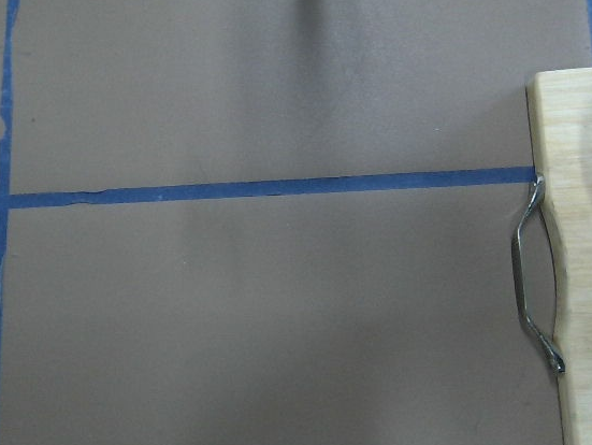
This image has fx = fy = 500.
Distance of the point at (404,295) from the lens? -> Measured from the camera, the point at (404,295) is 31 cm away.
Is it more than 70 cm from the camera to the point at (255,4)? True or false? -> False.
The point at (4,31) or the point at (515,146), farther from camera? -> Comparing the point at (4,31) with the point at (515,146), the object at greater depth is the point at (4,31).
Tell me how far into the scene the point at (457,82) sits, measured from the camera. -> Seen from the camera, the point at (457,82) lies at a depth of 32 cm.
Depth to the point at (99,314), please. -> The range from the camera to the point at (99,314) is 33 cm.
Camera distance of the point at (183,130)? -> From the lens, the point at (183,130) is about 34 cm away.
